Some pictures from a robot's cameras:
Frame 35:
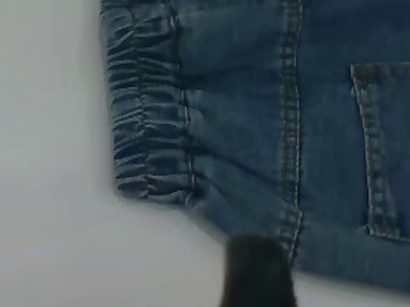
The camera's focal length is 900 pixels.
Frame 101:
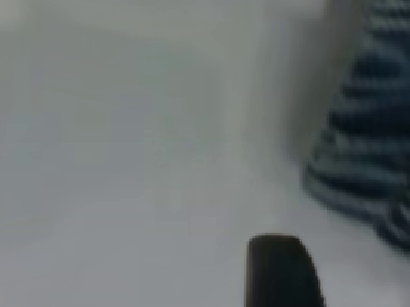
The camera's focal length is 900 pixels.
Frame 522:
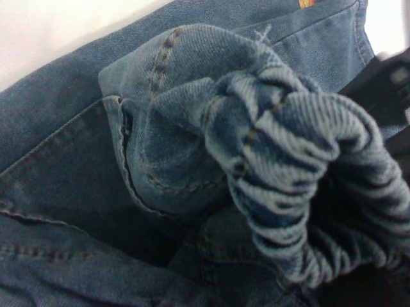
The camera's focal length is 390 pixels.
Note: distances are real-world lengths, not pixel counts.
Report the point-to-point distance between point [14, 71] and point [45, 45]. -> 27 millimetres
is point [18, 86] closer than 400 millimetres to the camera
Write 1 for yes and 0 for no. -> 1
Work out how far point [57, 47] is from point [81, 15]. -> 30 millimetres
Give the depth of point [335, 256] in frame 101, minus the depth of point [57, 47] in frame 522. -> -61 millimetres
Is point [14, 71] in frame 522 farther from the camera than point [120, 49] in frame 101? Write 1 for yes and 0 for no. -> 1
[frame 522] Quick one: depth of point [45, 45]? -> 256 millimetres
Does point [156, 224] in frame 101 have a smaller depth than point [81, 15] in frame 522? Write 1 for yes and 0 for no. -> 1
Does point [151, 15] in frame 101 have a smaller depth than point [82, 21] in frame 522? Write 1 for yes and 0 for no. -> 1
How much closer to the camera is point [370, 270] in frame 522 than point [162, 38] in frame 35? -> 429 millimetres
